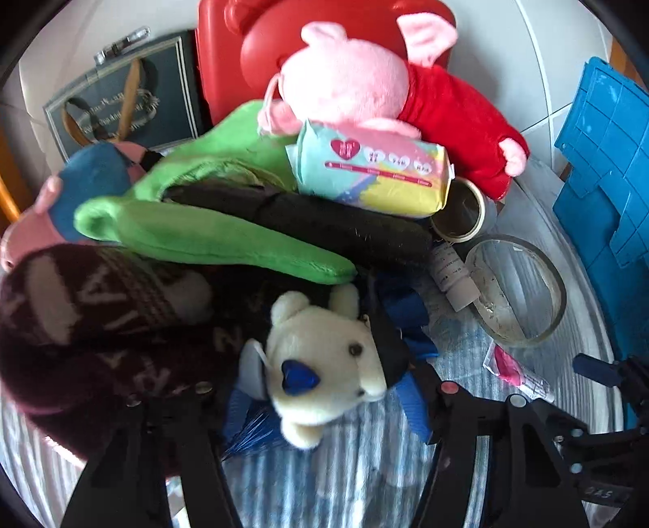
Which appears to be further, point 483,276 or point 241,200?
point 483,276

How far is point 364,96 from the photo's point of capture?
112 mm

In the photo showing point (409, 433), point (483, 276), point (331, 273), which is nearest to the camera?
point (331, 273)

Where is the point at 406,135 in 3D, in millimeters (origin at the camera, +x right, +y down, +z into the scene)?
(47, -78, 119)

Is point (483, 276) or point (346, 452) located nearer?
point (346, 452)

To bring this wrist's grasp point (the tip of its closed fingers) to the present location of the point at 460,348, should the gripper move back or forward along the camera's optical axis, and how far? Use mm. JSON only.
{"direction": "forward", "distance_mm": 28}

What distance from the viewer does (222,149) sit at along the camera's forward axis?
166 millimetres

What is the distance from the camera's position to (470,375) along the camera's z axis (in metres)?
0.147

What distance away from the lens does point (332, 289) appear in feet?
0.366

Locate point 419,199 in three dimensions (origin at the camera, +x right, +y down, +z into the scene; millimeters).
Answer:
(49, -39, 118)

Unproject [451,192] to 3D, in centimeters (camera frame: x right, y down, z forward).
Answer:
(8.6, -5.6, 14.6)

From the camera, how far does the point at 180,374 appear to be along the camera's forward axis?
0.080 meters

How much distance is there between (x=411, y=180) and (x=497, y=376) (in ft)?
0.510

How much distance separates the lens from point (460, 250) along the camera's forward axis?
0.175 m

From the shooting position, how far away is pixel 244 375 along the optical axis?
8.6 cm

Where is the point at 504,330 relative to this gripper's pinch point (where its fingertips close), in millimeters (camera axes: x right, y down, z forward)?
(142, 9, 24)

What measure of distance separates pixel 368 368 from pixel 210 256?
2.83 inches

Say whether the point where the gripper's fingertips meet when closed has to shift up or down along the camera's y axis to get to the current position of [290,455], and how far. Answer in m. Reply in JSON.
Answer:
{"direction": "down", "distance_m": 0.071}

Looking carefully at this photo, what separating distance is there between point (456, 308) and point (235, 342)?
0.498 ft

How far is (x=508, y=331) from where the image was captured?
0.154 m

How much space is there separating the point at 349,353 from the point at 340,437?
0.075m

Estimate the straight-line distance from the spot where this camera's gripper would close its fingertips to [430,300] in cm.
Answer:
9.6

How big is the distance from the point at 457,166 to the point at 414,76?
0.066 meters

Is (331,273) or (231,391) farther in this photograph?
(331,273)

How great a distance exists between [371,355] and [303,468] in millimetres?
90

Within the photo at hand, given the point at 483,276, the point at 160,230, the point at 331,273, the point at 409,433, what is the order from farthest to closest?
the point at 483,276 → the point at 409,433 → the point at 331,273 → the point at 160,230

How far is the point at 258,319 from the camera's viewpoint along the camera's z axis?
0.383ft
